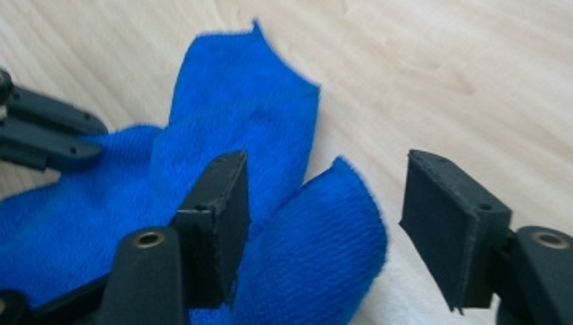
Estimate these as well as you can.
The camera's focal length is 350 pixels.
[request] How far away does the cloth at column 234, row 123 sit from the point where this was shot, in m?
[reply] 0.180
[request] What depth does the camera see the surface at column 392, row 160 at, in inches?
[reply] 6.9
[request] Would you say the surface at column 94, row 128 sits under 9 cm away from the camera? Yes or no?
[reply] no
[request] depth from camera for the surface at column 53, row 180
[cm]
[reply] 18.6
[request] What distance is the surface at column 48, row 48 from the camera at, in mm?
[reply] 239
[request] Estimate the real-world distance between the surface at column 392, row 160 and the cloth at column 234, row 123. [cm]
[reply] 8.3
